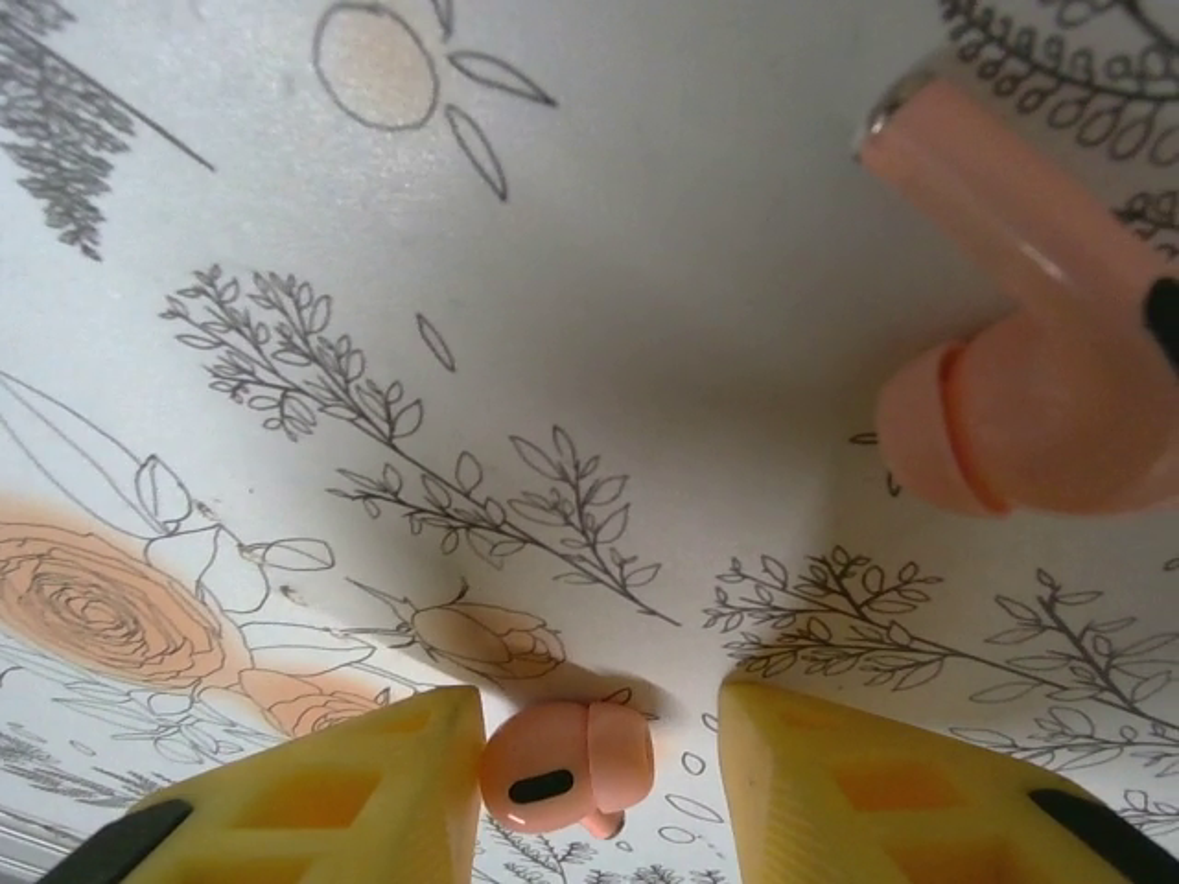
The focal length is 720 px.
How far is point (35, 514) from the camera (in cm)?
8.7
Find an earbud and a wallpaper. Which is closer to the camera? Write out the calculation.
Earbud: pixel (562, 765), depth ≈ 8.9 cm
Wallpaper: pixel (452, 339), depth ≈ 6.1 cm
Comparison: 6.1 < 8.9
Closer to the camera: wallpaper
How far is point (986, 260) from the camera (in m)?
0.04
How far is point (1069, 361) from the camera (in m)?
0.04
